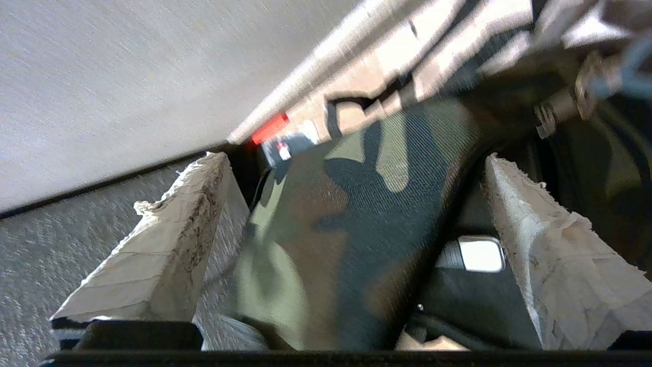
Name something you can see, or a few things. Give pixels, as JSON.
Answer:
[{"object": "white label", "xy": [479, 253]}, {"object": "raised lid", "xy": [347, 229]}]

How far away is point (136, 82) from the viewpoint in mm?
306

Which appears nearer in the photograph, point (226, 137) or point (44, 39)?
point (44, 39)

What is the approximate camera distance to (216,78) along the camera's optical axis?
14.80 inches

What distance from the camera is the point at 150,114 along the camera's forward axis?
40.3cm

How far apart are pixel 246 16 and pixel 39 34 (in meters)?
0.14

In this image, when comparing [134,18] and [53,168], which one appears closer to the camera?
[134,18]

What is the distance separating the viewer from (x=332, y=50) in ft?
1.38

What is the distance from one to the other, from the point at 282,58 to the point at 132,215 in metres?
0.45

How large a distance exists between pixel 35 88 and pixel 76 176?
1.147ft

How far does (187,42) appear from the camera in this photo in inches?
10.73

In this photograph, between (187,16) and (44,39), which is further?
(187,16)

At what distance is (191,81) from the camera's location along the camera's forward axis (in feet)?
1.16

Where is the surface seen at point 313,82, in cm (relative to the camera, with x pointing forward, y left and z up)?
(51.0, 2.3, 16.2)

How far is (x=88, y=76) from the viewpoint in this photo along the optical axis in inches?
10.41

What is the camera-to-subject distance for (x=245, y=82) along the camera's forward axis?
43.2 cm

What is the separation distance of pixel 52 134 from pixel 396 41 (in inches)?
15.62

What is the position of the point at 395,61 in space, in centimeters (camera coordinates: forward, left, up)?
(41.0, -8.4, 15.7)
